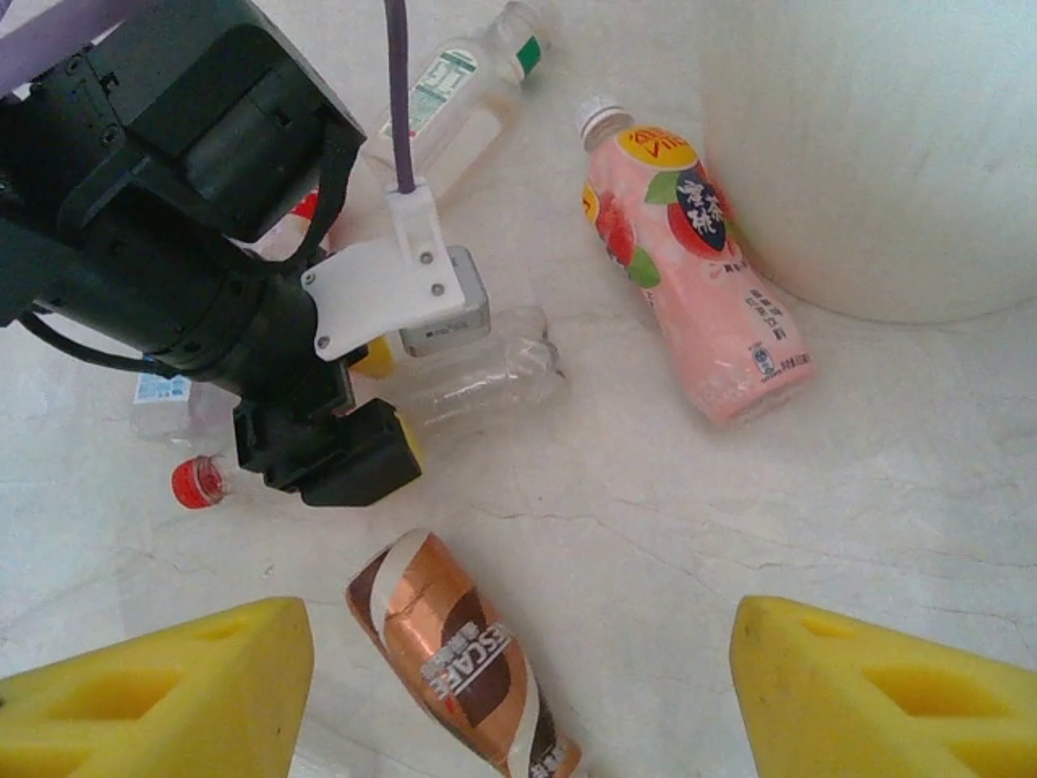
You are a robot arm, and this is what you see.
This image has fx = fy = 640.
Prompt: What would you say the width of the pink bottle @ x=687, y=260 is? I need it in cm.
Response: approx. 5.6 centimetres

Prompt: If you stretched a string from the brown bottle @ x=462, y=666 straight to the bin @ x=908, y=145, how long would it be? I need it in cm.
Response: approx. 27.4 centimetres

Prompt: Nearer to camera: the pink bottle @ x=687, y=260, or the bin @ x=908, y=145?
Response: the bin

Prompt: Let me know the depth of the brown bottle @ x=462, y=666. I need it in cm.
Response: approx. 29.3 centimetres

